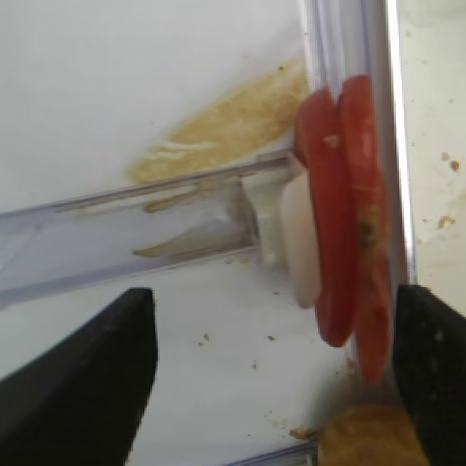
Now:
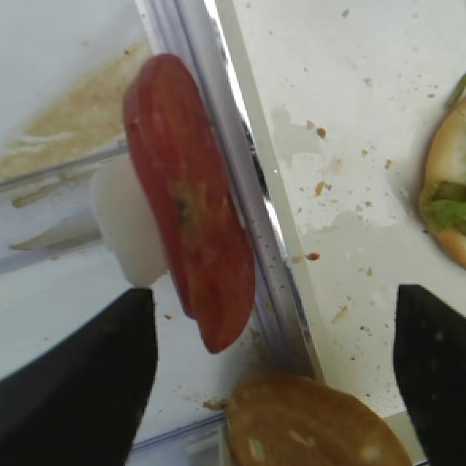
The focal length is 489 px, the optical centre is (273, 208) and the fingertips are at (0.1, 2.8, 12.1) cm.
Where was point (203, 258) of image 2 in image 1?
[374, 284]
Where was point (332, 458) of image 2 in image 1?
out of view
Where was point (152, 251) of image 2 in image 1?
[312, 271]
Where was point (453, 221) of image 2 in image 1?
out of view
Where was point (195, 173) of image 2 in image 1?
[381, 198]
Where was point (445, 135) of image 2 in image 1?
out of view
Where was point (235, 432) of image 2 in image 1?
[329, 464]
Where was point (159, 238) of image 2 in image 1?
[320, 259]
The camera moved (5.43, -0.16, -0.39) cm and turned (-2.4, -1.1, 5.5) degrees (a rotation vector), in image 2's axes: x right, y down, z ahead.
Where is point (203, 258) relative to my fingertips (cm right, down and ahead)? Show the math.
Match in image 1: (374, 284)
Lens distortion: small
Corrected for the turn = (374, 284) rotated by (2.4, 1.1, -5.5) degrees = (389, 253)
Shift in x = 389 − 203 = 186 px
Pixels from centre = 389 − 273 = 116 px
Depth = (focal length × move right − pixels from centre × move ahead) / shift = (489 × 5.43 − 116 × (-0.39)) / 186 = (2655.27 − (-45.24)) / 186 = 2700.51 / 186 = 14.5 cm
Right of the camera = (x − centre x) × depth / focal length = (203 − 273) × 14.5 / 489 = -2.1 cm
Down from the camera = (y − centre y) × depth / focal length = (258 − 208) × 14.5 / 489 = 1.5 cm
Offset = (right, down, depth) − fingertips = (-2.1, 1.5, 14.5) − (0.1, 2.8, 12.1) = (-2.2, -1.3, 2.4) cm
Is that point where the fingertips would close? no
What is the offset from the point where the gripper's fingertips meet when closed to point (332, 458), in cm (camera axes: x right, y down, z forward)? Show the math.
Match in image 1: out of view, so can't triangulate
Depth by eye ≈ 18.4 cm
Right of the camera = (x − centre x) × depth / focal length = (332 − 273) × 18.4 / 489 = 2.2 cm
Down from the camera = (y − centre y) × depth / focal length = (458 − 208) × 18.4 / 489 = 9.4 cm
Offset = (right, down, depth) − fingertips = (2.2, 9.4, 18.4) − (0.1, 2.8, 12.1) = (2.1, 6.6, 6.3) cm
Is that point where the fingertips would close? no
